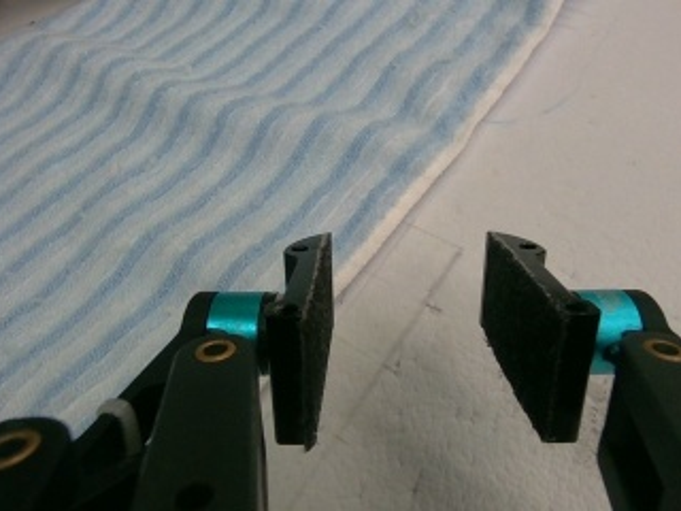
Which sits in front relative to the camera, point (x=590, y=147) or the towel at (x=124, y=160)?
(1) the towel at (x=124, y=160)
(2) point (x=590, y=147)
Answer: (2) point (x=590, y=147)
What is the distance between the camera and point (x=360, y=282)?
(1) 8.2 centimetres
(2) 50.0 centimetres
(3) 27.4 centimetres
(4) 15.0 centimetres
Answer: (4) 15.0 centimetres
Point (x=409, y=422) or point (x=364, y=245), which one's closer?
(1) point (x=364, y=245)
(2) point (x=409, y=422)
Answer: (2) point (x=409, y=422)
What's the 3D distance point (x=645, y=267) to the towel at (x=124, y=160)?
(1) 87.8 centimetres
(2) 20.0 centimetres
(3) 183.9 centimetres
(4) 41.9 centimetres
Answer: (2) 20.0 centimetres
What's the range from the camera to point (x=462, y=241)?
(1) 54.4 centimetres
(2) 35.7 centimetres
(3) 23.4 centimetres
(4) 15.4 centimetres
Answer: (4) 15.4 centimetres
